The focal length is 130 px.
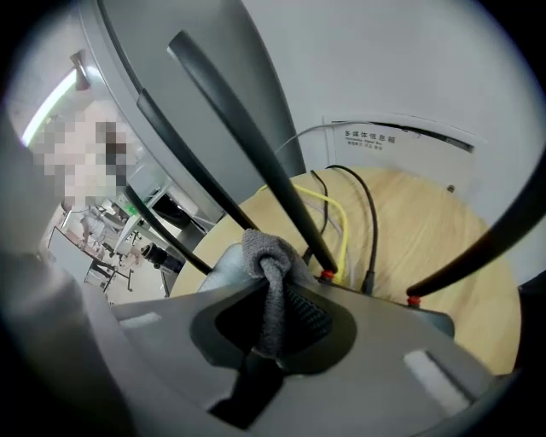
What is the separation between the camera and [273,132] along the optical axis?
0.456 metres

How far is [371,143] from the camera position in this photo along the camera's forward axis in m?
0.206

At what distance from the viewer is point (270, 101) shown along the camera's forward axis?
15.71 inches

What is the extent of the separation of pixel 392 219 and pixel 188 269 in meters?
0.367

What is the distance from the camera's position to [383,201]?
0.546 feet

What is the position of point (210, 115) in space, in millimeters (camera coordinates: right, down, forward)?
(-161, -253, 255)

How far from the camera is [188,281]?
7.89 inches

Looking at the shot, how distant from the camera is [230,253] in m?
0.154

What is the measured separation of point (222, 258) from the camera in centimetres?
15.4

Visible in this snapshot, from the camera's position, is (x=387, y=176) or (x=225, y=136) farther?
(x=225, y=136)

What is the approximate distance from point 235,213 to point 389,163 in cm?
30.2

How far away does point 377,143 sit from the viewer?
7.72 inches

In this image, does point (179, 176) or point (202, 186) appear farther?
point (179, 176)

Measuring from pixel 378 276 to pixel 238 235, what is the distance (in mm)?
221

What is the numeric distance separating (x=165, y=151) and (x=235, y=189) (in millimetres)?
212

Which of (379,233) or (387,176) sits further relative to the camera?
(387,176)

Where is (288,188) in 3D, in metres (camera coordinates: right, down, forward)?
(0.008, -0.014, 0.065)
